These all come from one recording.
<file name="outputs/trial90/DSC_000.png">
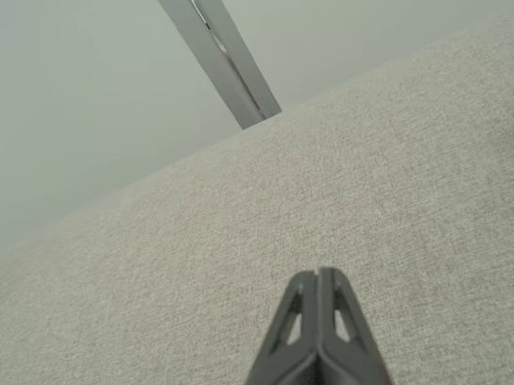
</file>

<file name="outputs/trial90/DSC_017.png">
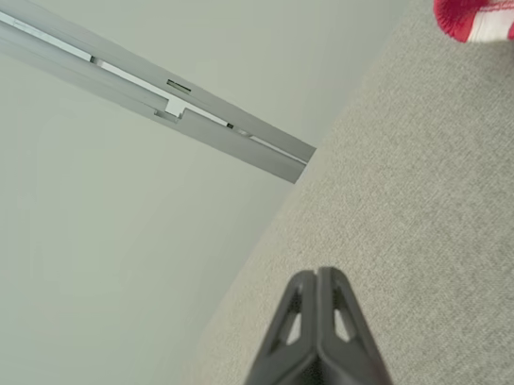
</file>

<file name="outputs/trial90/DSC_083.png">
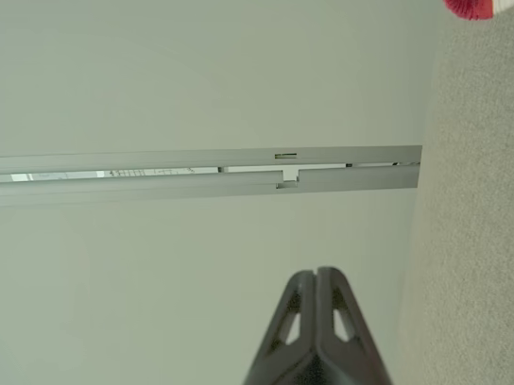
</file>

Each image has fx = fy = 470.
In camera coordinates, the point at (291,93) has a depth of 71.6 cm.
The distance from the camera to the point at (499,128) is 25.3 cm.
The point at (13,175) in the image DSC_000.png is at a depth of 86.8 cm.
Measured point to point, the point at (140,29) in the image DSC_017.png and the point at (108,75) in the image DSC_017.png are 7.8 cm apart.
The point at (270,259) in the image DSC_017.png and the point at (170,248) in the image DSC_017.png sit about 48.4 cm from each other.
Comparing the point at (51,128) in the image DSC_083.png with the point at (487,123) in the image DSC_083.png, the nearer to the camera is the point at (487,123) in the image DSC_083.png.
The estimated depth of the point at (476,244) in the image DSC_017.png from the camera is 19.1 cm.
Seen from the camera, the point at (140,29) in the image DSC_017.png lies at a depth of 68.5 cm.
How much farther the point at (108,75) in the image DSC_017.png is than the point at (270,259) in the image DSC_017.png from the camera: 29.7 cm.
